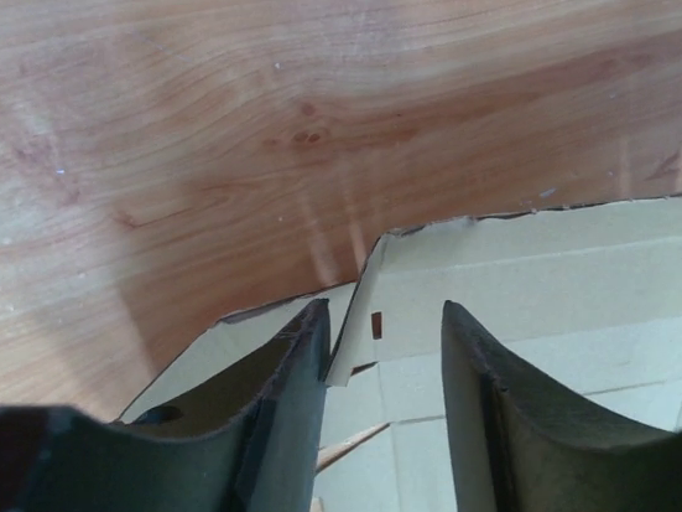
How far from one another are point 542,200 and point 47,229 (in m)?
0.210

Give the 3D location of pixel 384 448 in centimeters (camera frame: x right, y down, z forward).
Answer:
(2.4, 10.4, 29.2)

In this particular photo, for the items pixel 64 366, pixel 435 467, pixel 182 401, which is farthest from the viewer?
pixel 435 467

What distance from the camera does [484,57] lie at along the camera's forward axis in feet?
0.699

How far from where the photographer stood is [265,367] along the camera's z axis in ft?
0.321

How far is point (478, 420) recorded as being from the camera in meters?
0.081

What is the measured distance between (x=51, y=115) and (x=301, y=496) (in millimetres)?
149

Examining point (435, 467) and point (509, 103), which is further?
point (435, 467)

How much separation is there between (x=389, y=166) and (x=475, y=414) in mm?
151

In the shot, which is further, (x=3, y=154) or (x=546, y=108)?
(x=546, y=108)

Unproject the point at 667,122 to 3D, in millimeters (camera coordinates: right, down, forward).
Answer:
(166, -68, 255)

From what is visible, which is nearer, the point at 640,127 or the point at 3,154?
the point at 3,154

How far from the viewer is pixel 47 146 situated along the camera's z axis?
0.184 m

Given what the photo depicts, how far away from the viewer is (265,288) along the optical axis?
0.230 metres

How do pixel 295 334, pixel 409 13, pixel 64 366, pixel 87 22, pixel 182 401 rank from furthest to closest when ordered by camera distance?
1. pixel 64 366
2. pixel 409 13
3. pixel 87 22
4. pixel 295 334
5. pixel 182 401

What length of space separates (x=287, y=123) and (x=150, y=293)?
0.280 ft

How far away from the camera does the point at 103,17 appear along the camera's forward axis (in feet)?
0.565

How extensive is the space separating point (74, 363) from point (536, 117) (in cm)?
21.9

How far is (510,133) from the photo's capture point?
0.232 m

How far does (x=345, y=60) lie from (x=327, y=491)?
0.222 metres

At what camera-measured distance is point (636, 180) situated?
0.869ft

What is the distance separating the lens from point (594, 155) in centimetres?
25.0

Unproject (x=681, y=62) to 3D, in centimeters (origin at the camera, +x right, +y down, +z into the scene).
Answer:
(16.5, -9.4, 24.2)
